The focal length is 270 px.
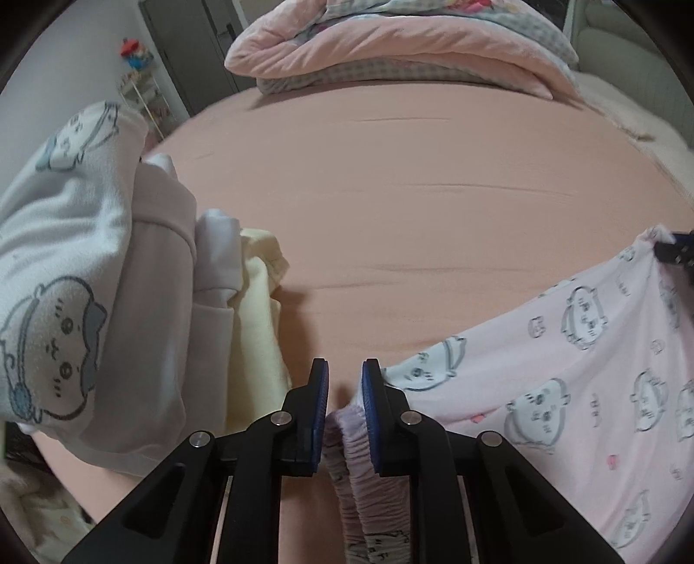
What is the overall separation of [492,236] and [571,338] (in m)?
0.114

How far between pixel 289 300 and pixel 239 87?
230.9 cm

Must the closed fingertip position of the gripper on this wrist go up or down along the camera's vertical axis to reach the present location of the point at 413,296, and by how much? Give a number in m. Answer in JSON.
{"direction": "up", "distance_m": 0.036}

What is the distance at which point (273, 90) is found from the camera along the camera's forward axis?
0.637 metres

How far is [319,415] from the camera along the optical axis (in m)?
0.083

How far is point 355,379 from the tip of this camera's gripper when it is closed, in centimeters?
4.0

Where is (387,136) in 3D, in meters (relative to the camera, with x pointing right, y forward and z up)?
(0.066, 0.342, 0.239)

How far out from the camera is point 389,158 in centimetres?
30.3

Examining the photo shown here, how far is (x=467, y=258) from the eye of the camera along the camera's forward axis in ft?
0.641

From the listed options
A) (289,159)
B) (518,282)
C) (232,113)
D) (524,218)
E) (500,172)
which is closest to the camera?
(518,282)

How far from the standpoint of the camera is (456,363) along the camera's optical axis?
13.2 centimetres

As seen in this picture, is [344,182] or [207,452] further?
[344,182]

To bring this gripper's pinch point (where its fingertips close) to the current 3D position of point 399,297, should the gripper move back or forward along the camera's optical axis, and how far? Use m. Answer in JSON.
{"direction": "forward", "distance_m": 0.061}

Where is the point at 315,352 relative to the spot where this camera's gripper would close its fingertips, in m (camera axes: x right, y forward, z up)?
(-0.019, 0.053, -0.003)

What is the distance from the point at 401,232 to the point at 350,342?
10.9 cm

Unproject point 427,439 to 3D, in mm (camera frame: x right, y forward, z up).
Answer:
(25, 68, -41)

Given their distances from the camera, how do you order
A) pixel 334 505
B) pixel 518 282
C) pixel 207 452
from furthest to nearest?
1. pixel 518 282
2. pixel 334 505
3. pixel 207 452

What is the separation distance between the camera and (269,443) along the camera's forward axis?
6.7cm

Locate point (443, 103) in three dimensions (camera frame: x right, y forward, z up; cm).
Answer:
(19.8, 40.0, 38.5)

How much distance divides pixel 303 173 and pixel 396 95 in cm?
36.2

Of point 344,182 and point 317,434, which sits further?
point 344,182

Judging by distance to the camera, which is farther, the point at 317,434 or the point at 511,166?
the point at 511,166

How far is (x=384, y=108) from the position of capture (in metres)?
0.424

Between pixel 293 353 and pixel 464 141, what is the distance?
34.5 cm

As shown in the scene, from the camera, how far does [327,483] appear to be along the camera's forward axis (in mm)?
129

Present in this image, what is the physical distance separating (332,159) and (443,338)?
283 millimetres

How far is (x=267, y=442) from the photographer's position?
0.220ft
